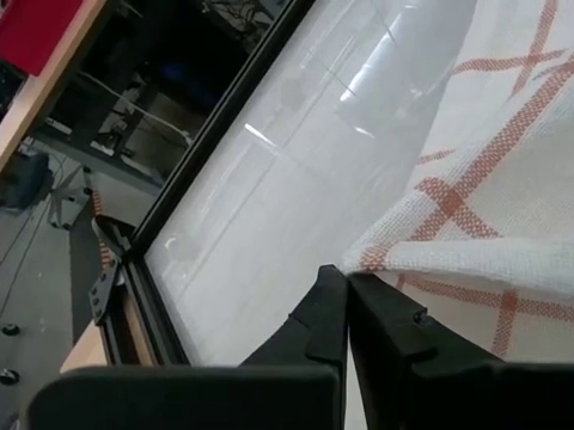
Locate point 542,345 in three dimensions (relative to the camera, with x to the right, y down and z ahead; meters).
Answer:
(0.108, 0.056, 0.157)

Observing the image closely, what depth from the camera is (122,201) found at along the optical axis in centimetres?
315.9

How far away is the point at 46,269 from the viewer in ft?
11.98

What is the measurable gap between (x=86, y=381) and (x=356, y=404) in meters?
0.21

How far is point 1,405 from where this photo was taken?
3021 mm

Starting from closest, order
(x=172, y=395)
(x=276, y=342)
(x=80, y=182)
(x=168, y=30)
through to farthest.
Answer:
(x=172, y=395) < (x=276, y=342) < (x=168, y=30) < (x=80, y=182)

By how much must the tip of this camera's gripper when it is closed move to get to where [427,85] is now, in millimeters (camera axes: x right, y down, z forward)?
(85, -113, 162)

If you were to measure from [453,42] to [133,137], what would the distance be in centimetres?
338.4

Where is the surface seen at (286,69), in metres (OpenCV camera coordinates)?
(0.000, -0.153, 0.409)

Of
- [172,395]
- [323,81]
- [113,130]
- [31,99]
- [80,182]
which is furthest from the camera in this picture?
[80,182]

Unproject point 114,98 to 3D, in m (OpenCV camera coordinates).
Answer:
(-1.206, -0.815, 2.766)

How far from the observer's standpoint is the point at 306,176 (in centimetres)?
32.1

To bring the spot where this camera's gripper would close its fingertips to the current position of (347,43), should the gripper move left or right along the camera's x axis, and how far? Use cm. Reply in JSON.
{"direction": "right", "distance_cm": 4.0}

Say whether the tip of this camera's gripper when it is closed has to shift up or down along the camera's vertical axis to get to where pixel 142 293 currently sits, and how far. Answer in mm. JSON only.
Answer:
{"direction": "down", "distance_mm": 59}

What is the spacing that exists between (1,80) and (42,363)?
6.833ft

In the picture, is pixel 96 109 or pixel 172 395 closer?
pixel 172 395

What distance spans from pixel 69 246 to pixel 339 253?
12.342 feet

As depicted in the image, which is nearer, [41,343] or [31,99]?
[31,99]

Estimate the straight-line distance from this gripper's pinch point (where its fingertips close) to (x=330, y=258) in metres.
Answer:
0.16

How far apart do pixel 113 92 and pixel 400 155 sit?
286.4cm

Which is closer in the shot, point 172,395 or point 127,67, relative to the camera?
point 172,395

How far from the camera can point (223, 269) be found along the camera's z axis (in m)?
0.35

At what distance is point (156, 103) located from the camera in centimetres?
300.6

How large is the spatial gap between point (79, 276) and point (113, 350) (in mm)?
3022

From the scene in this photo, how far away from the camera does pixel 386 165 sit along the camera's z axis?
0.877ft

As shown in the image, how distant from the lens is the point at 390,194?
257mm

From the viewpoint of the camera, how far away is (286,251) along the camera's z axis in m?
0.30
